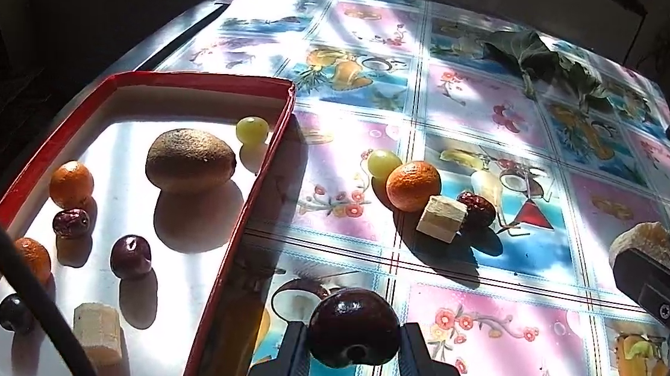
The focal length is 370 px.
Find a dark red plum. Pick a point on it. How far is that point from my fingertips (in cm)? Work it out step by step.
Where the fingertips would meet: at (353, 333), depth ≈ 13.1 cm
Dark red plum: at (353, 326), depth ≈ 11.5 cm
Forward = object depth - fingertip depth = 11.5 - 13.1 = -1.6 cm
Right of the fingertips ≈ 0.0 cm
Down from the fingertips ≈ -0.6 cm
Distance = √(forward² + right² + down²) = √((-1.6)² + 0.0² + (-0.6)²) = 1.7 cm
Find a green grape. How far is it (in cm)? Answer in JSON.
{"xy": [253, 129], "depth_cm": 26.4}
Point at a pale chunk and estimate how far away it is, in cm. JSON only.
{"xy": [97, 325], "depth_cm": 15.2}
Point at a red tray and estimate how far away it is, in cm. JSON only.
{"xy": [232, 245], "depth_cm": 18.9}
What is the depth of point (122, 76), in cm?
29.2
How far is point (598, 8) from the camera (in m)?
0.969
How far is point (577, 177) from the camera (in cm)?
30.5
